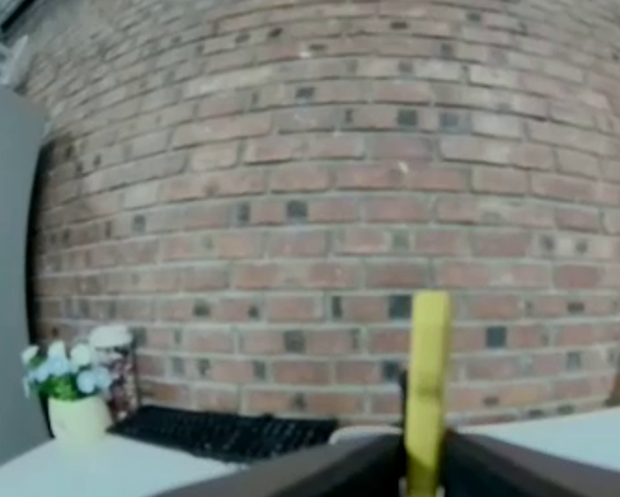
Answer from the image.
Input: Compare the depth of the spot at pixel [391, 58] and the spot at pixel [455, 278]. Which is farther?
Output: spot at pixel [391, 58]
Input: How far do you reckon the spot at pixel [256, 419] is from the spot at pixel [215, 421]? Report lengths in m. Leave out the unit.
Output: 0.079
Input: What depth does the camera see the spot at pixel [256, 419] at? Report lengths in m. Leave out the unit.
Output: 0.466
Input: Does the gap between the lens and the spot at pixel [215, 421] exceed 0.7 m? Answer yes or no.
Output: No.
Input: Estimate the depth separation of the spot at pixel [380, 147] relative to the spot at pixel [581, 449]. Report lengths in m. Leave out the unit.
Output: 0.279
